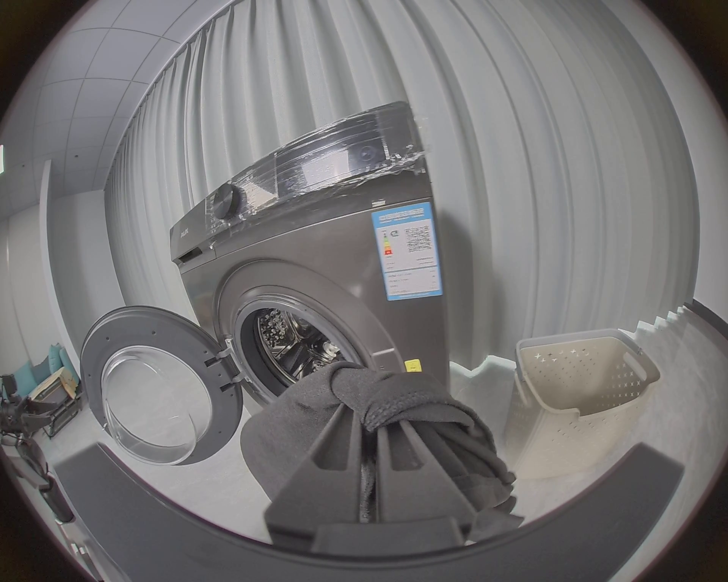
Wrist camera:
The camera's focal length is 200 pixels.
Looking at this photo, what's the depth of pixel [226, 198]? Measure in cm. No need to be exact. about 26 centimetres
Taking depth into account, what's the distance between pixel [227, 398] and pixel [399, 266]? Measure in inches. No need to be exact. about 21 inches
